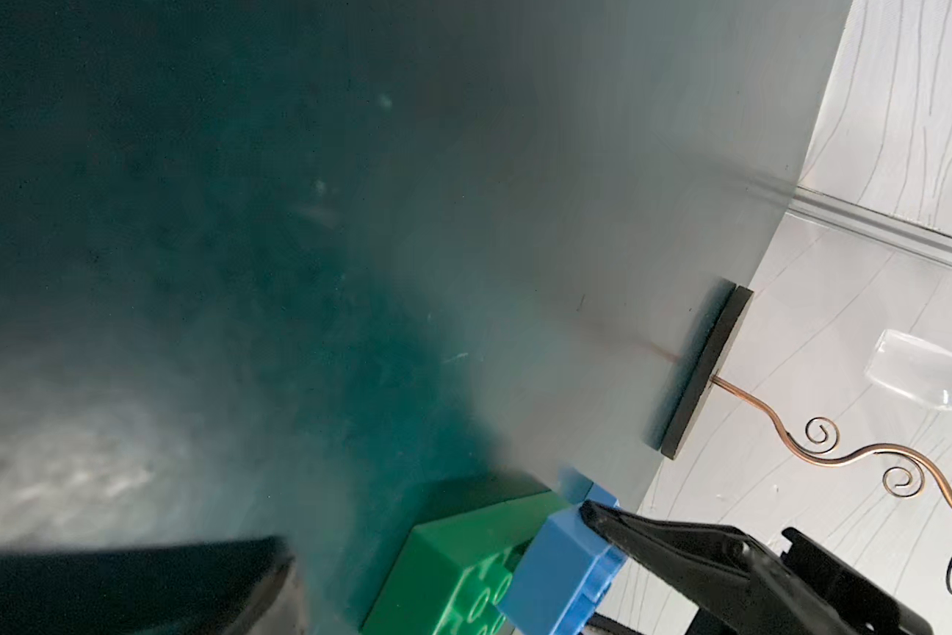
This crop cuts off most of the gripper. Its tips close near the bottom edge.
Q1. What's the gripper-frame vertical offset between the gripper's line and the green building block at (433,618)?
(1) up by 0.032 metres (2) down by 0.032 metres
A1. (2) down by 0.032 metres

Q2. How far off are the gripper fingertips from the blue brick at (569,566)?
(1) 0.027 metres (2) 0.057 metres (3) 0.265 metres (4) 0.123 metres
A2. (2) 0.057 metres

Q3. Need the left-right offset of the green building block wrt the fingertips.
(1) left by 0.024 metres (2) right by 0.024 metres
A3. (1) left by 0.024 metres

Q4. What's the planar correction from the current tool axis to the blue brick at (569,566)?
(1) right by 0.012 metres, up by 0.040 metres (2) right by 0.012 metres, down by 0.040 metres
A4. (2) right by 0.012 metres, down by 0.040 metres

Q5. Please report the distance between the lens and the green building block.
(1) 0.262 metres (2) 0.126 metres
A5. (2) 0.126 metres

